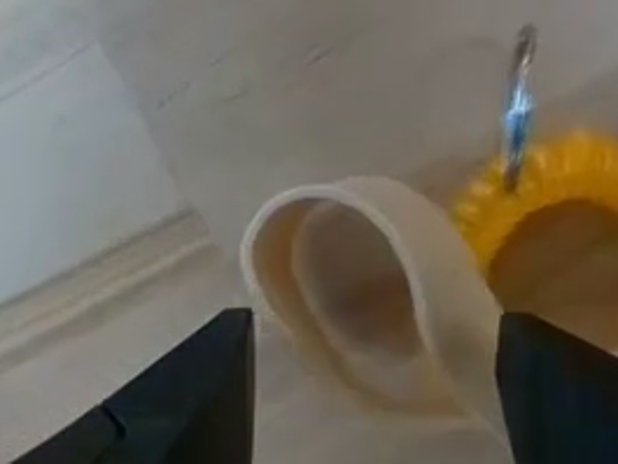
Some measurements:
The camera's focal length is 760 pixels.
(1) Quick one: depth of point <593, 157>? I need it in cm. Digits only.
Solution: 11.8
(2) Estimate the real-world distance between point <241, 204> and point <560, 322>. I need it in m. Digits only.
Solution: 0.058
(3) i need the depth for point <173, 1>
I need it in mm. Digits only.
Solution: 120
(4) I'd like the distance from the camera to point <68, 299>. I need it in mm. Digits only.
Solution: 133
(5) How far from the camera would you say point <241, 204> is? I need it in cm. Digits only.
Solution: 12.7
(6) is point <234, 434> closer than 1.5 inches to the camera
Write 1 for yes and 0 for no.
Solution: 0
